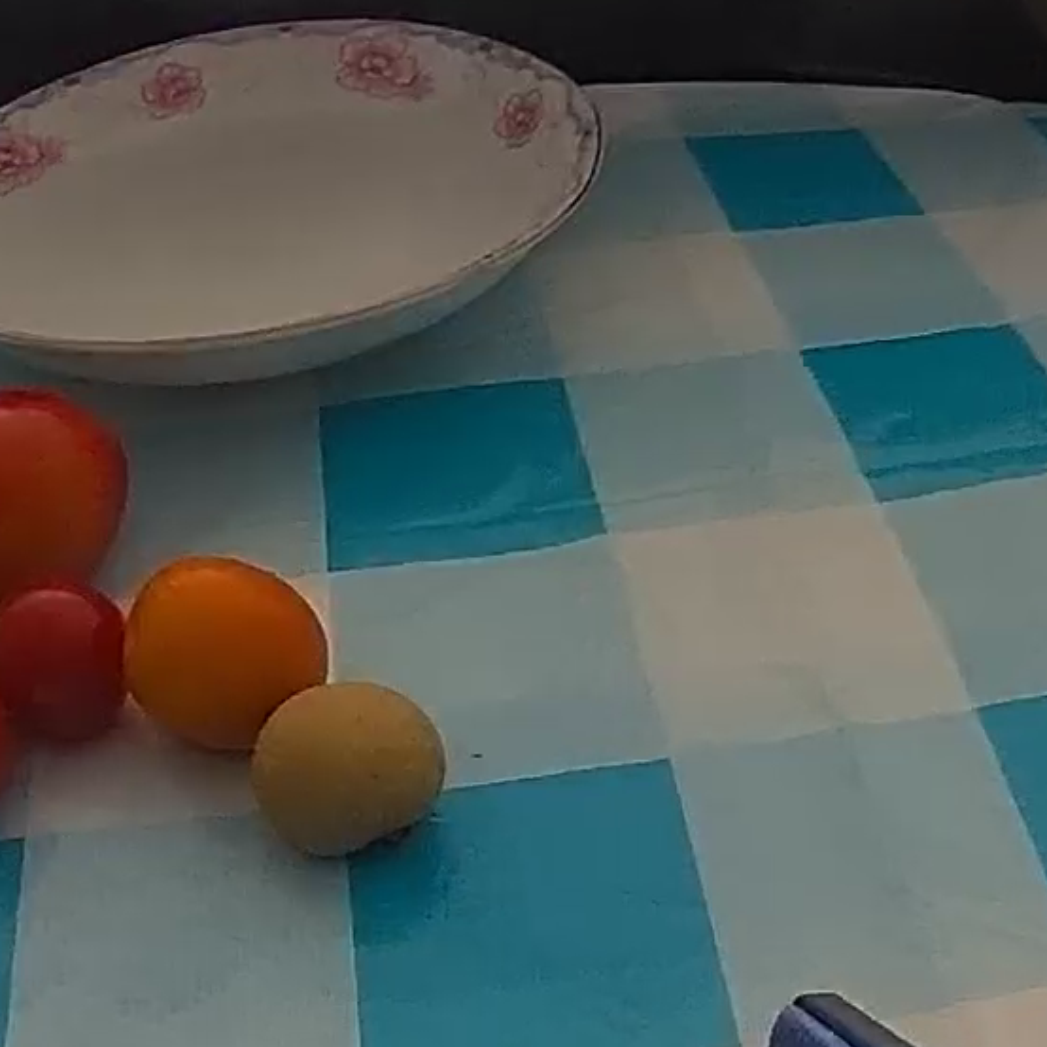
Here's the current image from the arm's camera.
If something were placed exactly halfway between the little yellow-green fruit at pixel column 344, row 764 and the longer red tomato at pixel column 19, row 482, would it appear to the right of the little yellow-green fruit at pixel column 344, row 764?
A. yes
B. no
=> B.
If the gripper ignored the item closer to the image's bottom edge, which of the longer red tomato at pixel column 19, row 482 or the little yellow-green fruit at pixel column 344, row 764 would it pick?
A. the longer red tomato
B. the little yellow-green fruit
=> A.
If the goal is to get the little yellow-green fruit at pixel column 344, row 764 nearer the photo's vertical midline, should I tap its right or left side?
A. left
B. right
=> A.
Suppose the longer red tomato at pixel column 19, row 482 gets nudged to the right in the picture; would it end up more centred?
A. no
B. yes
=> B.
